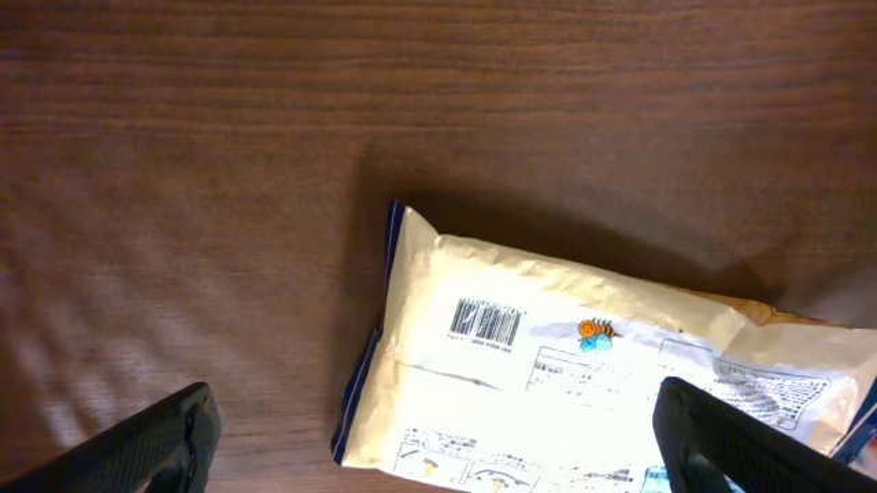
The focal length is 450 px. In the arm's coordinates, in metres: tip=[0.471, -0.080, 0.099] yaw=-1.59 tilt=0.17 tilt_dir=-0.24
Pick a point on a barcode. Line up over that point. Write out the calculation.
Barcode: pixel (488, 321)
Where the gripper would land: (431, 281)
Gap right in the picture ~ 0.021 m
Gap up in the picture ~ -0.018 m
Picture right, in the arm's axes = (cos(yaw), sin(yaw)) = (cos(-1.59), sin(-1.59)) = (-0.019, -1.000)
Picture up, in the arm's axes = (-sin(yaw), cos(yaw)) = (1.000, -0.019)
Move = gap right * picture right + gap up * picture up = 0.021 * (-0.019, -1.000) + (-0.018) * (1.000, -0.019) = (-0.018, -0.021) m
New position = tip + move = (0.471, -0.080) + (-0.018, -0.021) = (0.453, -0.101) m
Length of the move = sqrt((-0.018)**2 + (-0.021)**2) = 0.028 m
Already lined up (within 0.02 m)? 0.028 >= 0.02, so no
